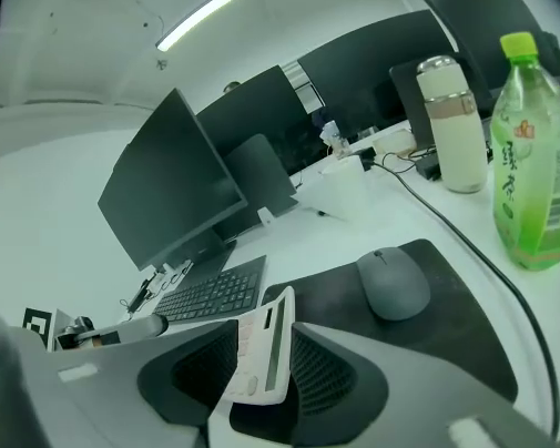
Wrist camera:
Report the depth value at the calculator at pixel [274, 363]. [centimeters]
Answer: 12.3
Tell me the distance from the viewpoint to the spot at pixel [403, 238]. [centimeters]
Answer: 20.6
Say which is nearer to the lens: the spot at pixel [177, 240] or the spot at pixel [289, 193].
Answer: spot at pixel [177, 240]
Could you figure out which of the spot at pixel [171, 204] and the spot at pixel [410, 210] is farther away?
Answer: spot at pixel [171, 204]
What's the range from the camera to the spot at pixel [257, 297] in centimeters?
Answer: 24.4
